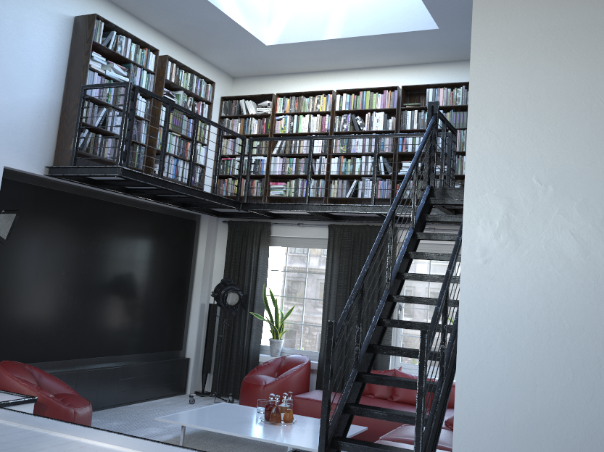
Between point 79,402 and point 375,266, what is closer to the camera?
point 79,402

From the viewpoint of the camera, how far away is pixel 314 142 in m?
8.46

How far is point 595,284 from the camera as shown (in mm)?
2840

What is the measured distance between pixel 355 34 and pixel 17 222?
4244 millimetres

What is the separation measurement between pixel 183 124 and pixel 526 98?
5574mm

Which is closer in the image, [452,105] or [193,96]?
[452,105]

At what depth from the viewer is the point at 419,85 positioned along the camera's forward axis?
790 cm

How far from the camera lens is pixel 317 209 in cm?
758

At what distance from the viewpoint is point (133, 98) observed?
6207 mm

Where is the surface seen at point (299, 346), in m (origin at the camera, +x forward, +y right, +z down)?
(8.62, -0.03, 1.59)

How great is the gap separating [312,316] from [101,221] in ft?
9.84

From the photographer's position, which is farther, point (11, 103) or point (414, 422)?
point (11, 103)

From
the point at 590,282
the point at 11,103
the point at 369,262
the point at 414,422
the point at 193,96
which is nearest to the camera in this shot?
the point at 590,282

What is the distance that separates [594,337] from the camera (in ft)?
9.25

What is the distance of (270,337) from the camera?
29.0 feet

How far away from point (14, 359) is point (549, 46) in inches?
222

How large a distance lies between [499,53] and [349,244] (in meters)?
5.24

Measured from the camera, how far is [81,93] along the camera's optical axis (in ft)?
21.0

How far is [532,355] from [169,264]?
622 centimetres

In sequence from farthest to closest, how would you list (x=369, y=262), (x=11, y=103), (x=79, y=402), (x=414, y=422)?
(x=11, y=103) → (x=79, y=402) → (x=369, y=262) → (x=414, y=422)

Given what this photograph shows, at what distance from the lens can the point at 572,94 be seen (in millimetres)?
2973

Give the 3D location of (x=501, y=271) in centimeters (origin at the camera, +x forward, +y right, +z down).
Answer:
(302, 94, 22)

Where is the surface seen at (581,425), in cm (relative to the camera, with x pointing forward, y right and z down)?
(280, 121, 86)
